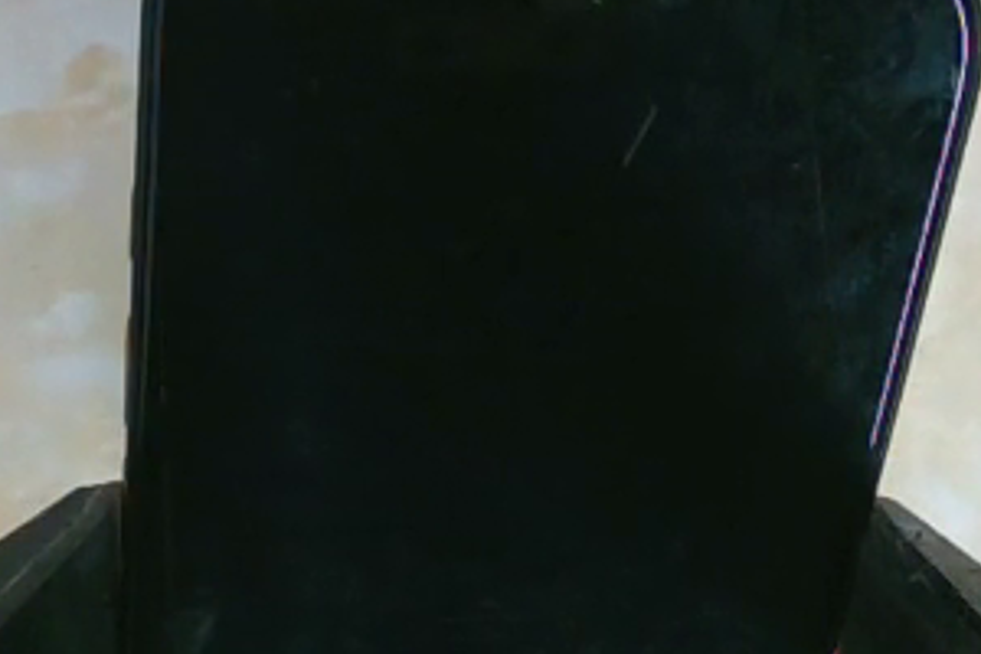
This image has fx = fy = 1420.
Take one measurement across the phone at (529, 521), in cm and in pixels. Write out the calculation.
Actual span ≈ 6.9 cm
Endpoints: (125, 476), (850, 557)
Span in the image = √((850 - 125)² + (557 - 476)²) = 730 px
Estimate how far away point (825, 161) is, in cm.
12.4
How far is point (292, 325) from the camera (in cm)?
12.4
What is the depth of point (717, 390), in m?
0.130
